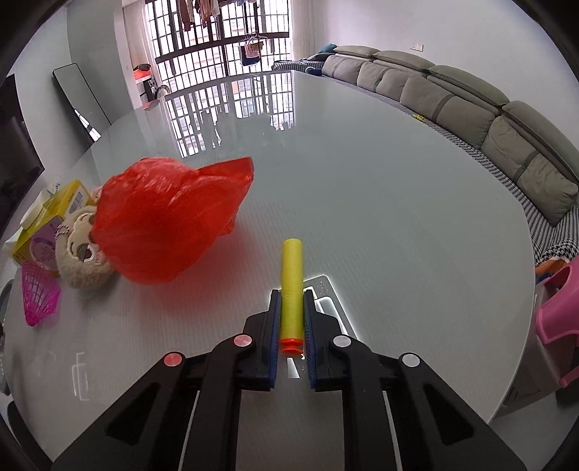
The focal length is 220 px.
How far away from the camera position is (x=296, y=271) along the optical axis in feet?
0.42

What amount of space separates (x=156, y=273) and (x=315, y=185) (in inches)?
6.14

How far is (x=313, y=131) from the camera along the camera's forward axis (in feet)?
0.93

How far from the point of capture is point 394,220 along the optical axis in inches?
6.77

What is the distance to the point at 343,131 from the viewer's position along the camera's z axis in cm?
28.2

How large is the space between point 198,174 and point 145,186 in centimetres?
3.2

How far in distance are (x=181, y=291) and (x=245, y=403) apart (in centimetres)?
8.6

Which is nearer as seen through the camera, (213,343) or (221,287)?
(213,343)

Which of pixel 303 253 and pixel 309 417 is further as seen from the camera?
pixel 303 253

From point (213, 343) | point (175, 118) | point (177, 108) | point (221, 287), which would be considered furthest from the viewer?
point (177, 108)

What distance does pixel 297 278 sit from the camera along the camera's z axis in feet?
0.41

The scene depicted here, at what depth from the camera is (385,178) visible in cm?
20.8

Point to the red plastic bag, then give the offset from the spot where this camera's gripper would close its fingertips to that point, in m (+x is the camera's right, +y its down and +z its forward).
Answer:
[167, 217], offset (-0.057, -0.050, -0.040)

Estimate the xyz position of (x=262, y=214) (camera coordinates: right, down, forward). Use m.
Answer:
(-0.023, -0.027, 0.182)

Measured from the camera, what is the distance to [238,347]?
0.07 meters

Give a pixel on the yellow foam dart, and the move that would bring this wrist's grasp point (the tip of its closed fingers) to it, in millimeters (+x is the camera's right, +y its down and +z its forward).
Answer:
(292, 286), offset (0, -15, -9)

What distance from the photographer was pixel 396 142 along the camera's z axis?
0.26m

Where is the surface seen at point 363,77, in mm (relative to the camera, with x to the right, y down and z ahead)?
(741, -1737, 1690)

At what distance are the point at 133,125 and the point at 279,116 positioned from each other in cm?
49.3
